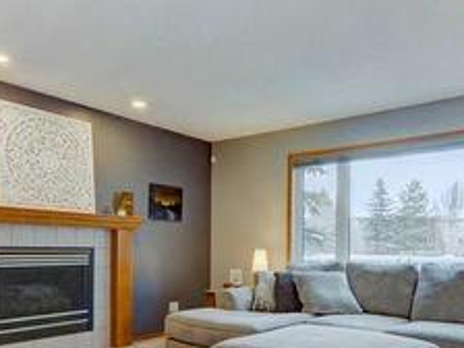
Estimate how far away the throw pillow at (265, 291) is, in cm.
426.2
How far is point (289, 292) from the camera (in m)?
4.281
